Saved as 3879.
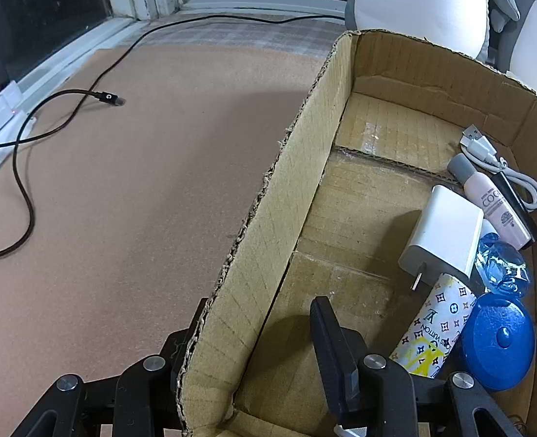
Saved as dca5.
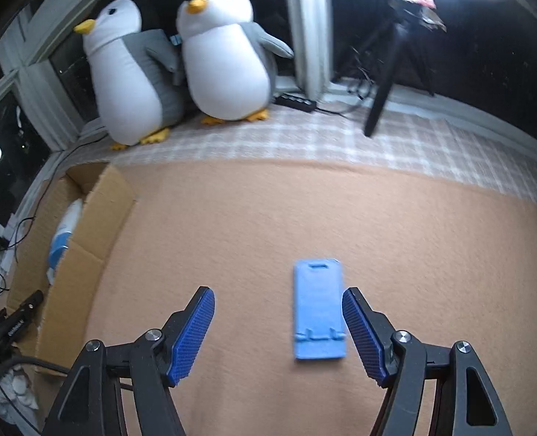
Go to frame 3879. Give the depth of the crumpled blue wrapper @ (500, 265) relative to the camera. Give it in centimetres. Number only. 11.1
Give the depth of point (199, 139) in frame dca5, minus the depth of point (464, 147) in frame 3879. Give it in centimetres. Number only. 12.8
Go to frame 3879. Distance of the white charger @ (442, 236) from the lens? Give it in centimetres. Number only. 12.4
